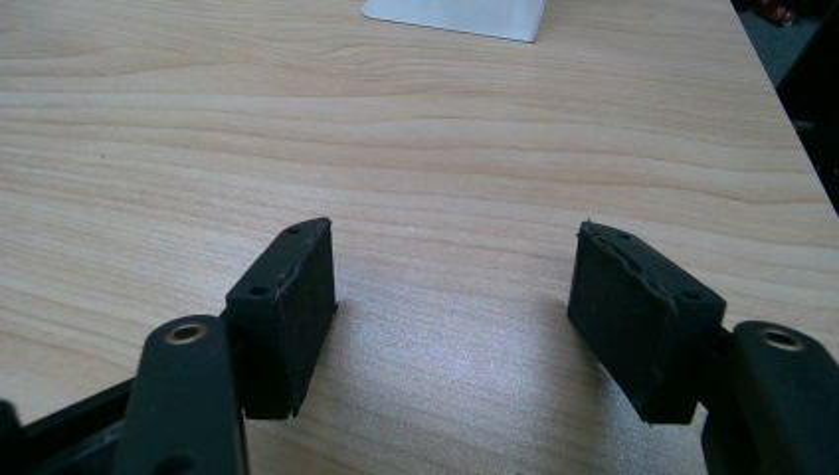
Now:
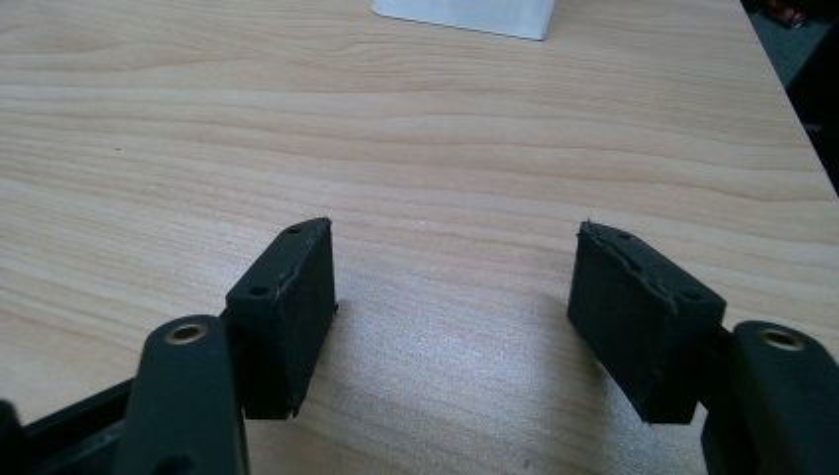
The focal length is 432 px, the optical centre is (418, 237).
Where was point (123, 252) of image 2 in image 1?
[107, 262]
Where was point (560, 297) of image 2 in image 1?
[552, 304]
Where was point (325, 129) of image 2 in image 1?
[314, 134]
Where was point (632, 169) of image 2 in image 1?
[623, 172]
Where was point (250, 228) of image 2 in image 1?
[236, 236]
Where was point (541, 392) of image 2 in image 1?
[532, 402]
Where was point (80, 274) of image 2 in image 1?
[62, 285]
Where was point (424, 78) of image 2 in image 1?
[414, 81]
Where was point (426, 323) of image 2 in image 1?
[415, 332]
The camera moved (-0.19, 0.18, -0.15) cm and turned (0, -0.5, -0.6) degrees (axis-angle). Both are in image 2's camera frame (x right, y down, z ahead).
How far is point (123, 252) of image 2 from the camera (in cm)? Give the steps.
Same point in image 1: (107, 262)
Lens distortion: small
Corrected for the turn = (107, 262) rotated by (0, 0.5, 0.6) degrees = (112, 259)
Shift in x = 112 − 123 = -11 px
Pixels from centre = 112 − 418 = -306 px
Depth = (focal length × move right − pixels from centre × move ahead) / shift = (432 × (-0.19) − (-306) × (-0.15)) / (-11) = (-82.08 − 45.9) / (-11) = -127.98 / (-11) = 11.6 cm
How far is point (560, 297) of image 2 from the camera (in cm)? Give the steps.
Same point in image 1: (552, 304)
Lens distortion: small
Corrected for the turn = (552, 304) rotated by (0, 0.5, 0.6) degrees = (555, 306)
Shift in y = 306 − 297 = 9 px, too small to triangulate
Estimated depth ≈ 10.9 cm
